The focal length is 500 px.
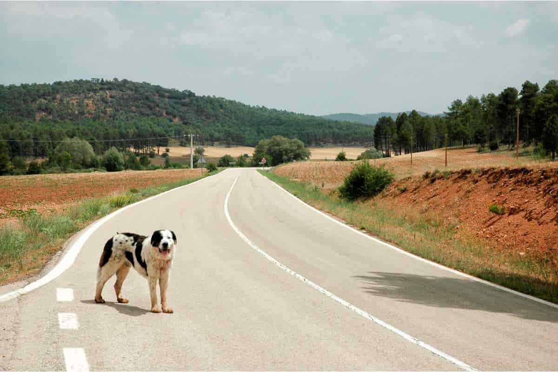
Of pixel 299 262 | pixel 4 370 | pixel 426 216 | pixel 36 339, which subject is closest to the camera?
pixel 4 370

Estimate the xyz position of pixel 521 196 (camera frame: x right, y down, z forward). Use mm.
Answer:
(9151, 394, 18938)

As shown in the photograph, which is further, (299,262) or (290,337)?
(299,262)

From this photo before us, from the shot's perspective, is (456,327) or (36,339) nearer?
(36,339)

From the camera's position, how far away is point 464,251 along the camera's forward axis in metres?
14.8

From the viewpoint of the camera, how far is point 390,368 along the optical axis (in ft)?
16.0

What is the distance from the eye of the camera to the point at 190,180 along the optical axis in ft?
176

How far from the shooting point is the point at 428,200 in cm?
2528

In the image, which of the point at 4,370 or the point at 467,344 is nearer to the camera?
the point at 4,370

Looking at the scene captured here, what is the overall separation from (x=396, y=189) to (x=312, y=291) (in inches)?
889

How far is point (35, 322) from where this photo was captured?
588 cm

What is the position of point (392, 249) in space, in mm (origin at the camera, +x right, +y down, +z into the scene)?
(3079, 1706, 13617)

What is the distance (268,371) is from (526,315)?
443 cm

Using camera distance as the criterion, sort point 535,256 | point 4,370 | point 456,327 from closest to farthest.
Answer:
1. point 4,370
2. point 456,327
3. point 535,256

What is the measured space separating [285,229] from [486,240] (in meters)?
6.95

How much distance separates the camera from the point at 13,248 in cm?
1106

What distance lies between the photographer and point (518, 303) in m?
7.92

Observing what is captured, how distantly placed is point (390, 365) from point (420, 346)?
0.80 m

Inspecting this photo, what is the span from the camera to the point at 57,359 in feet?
15.6

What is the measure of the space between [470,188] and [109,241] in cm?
1958

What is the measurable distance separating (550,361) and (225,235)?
36.8 feet

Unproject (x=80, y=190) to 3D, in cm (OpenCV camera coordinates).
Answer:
(-2063, 46, 5231)

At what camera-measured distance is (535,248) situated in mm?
14969
